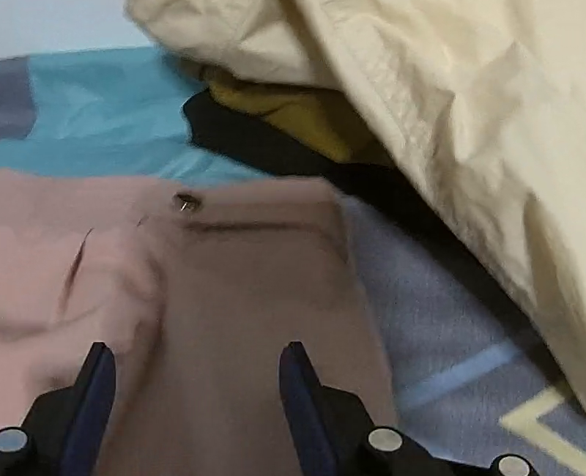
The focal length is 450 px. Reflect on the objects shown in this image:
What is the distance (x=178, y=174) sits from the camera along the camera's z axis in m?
0.262

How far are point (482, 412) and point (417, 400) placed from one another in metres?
0.030

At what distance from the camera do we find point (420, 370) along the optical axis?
181 millimetres

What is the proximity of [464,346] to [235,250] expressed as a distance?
11.0cm

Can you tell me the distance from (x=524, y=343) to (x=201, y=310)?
14.7 cm

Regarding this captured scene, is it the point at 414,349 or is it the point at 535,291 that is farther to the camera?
the point at 414,349

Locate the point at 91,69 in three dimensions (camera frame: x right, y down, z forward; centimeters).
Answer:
(-15.5, -13.8, 31.9)

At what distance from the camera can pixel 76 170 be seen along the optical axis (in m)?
0.282

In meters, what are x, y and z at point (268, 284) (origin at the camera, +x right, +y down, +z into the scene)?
(-0.009, 0.018, 0.173)

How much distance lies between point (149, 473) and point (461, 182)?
0.131 m

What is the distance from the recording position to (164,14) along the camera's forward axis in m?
0.192

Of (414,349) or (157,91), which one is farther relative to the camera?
(157,91)

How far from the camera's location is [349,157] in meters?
0.225

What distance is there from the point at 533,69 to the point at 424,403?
0.132 m

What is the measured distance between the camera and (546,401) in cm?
16.7

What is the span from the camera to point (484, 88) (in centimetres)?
13.7

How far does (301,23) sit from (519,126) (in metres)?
0.098

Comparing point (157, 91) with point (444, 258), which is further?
point (157, 91)

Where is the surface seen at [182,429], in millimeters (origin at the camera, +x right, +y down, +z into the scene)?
(-33, 62, 133)

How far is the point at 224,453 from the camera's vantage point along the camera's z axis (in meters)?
0.129

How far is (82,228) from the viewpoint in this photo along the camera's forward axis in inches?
7.42

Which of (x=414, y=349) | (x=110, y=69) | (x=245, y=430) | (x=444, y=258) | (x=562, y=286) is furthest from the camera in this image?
(x=110, y=69)

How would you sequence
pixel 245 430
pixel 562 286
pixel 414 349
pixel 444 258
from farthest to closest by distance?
pixel 444 258
pixel 414 349
pixel 245 430
pixel 562 286
